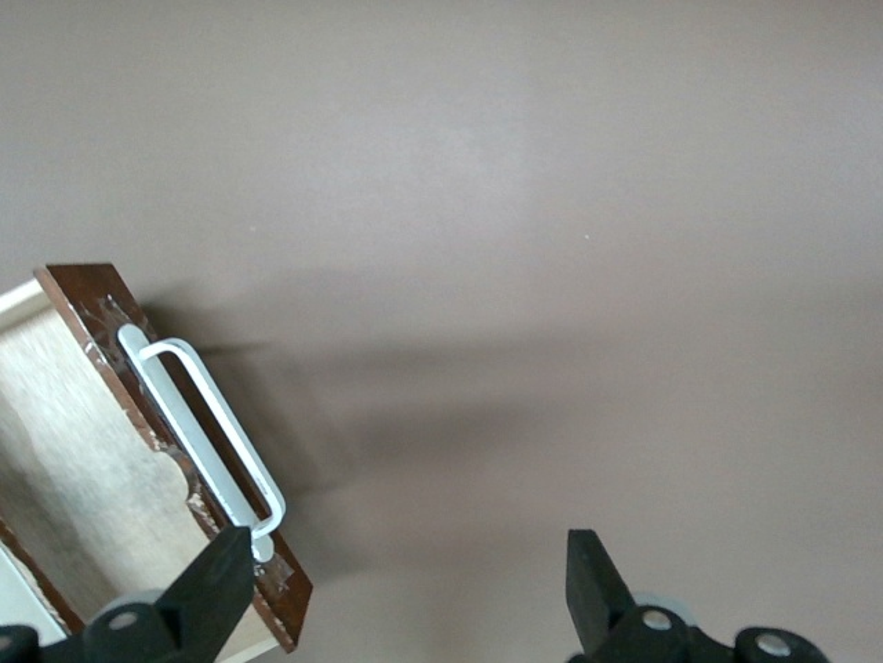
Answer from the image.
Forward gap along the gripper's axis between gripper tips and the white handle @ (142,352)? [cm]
22.9 centimeters

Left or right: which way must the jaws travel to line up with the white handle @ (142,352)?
left

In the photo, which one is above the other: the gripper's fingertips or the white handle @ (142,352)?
the white handle @ (142,352)

